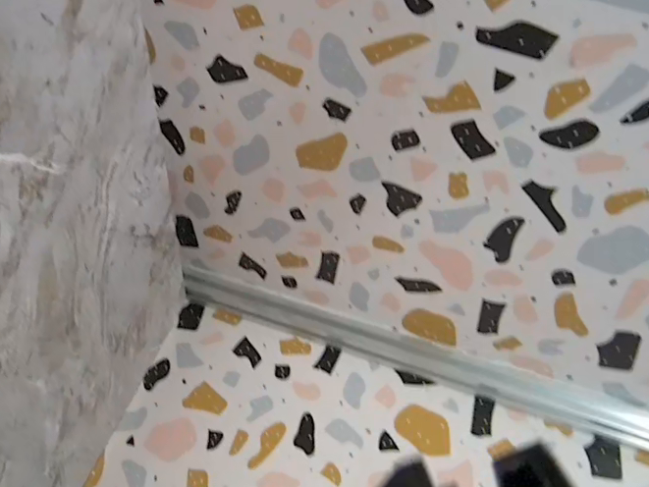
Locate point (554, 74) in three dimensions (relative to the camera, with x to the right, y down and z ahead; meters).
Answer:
(0.176, -0.127, 0.596)

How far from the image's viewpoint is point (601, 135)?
622 mm

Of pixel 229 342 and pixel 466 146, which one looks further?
pixel 229 342

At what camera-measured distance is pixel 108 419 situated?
27.53 inches

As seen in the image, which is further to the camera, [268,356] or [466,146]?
[268,356]

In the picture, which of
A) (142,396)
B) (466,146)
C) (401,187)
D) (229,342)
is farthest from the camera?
(229,342)

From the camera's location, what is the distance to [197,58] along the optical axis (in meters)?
0.66

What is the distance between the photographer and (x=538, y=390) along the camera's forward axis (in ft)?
2.72

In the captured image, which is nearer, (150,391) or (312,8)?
(312,8)

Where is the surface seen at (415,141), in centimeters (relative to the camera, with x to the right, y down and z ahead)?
(7.9, -9.0, 67.0)

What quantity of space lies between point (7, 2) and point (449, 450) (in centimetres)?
63.3

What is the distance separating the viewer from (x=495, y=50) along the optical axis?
593mm

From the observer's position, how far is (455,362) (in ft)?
2.76

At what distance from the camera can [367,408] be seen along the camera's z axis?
81.6cm

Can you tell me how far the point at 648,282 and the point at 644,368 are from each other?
11.8cm

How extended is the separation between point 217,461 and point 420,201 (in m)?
0.35

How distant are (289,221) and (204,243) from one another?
5.24 inches

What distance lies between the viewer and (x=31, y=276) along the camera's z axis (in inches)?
19.53

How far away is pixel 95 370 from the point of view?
64.6cm

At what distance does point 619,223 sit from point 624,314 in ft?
0.37

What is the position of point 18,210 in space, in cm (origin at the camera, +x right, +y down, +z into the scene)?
(-23.0, -2.3, 45.9)

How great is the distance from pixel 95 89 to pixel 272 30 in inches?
7.16

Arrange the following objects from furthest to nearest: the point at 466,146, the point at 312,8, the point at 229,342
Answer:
the point at 229,342 > the point at 466,146 > the point at 312,8
